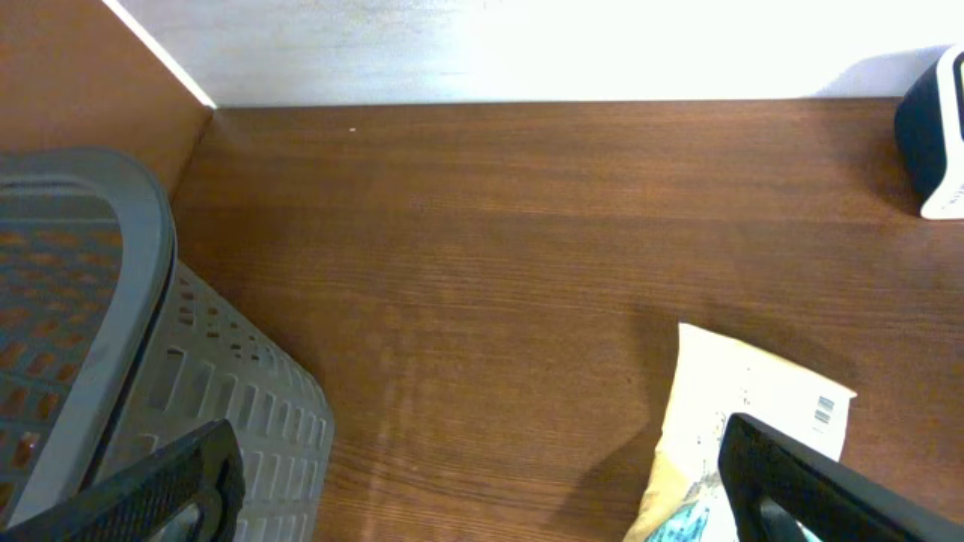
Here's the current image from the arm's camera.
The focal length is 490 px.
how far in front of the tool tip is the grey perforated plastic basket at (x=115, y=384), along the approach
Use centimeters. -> About 6.2cm
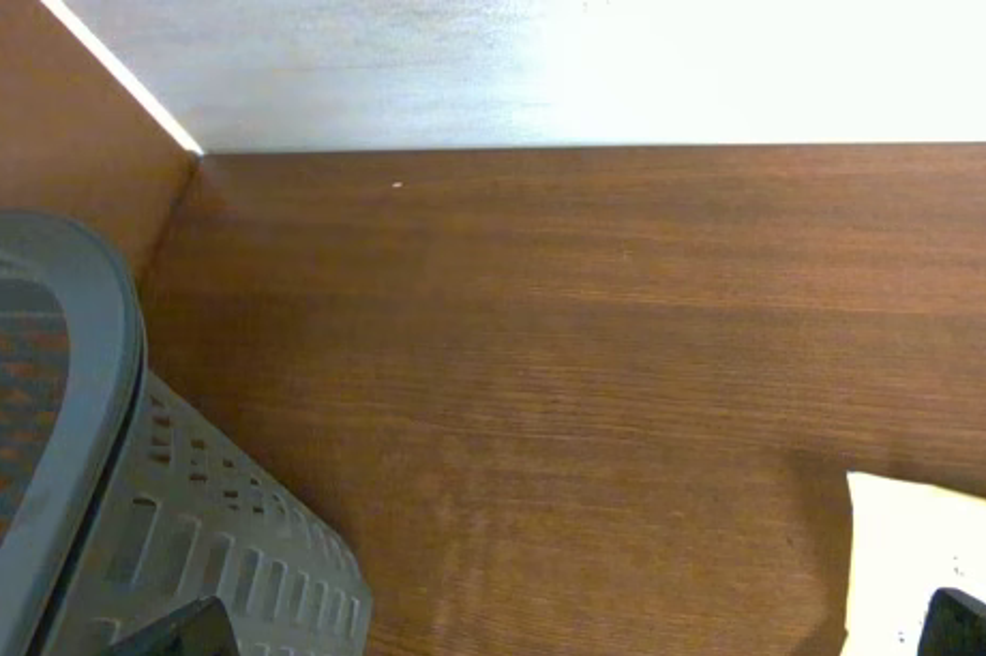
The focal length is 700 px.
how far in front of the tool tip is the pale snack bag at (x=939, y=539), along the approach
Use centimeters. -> About 21.0cm
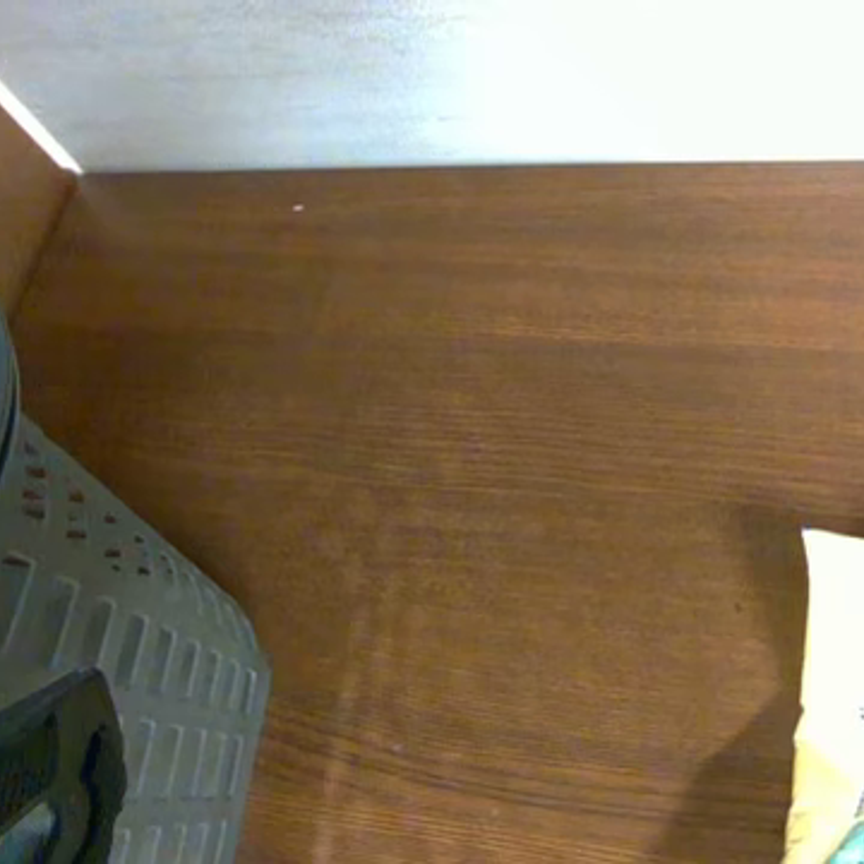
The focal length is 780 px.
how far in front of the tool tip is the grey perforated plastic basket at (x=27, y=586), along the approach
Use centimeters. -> About 10.9cm
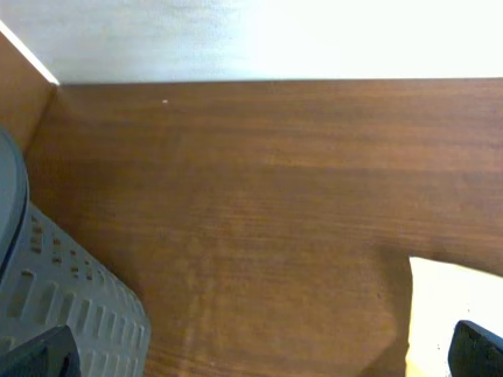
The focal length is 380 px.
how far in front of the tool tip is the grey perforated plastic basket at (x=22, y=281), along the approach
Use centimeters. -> About 10.5cm
